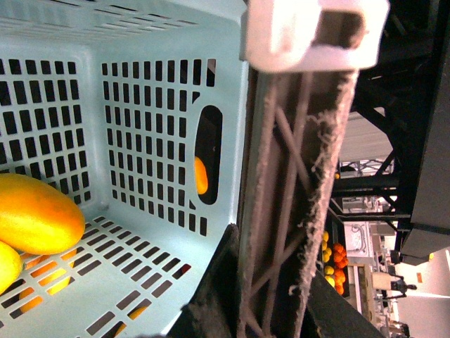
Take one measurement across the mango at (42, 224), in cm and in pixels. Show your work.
Physical size: about 6.9 cm
Edges: (42, 182), (42, 254)
Size in pixels = 254 - 182 = 72 px
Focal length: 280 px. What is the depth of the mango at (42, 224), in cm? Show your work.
Depth = focal length * physical size / size in pixels = 280 * 6.9 / 72 = 26.8 cm
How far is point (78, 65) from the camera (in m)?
0.301
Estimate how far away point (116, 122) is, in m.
0.320
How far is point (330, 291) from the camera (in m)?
0.071
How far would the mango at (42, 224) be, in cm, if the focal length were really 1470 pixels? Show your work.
Depth = focal length * physical size / size in pixels = 1470 * 6.9 / 72 = 140.9 cm
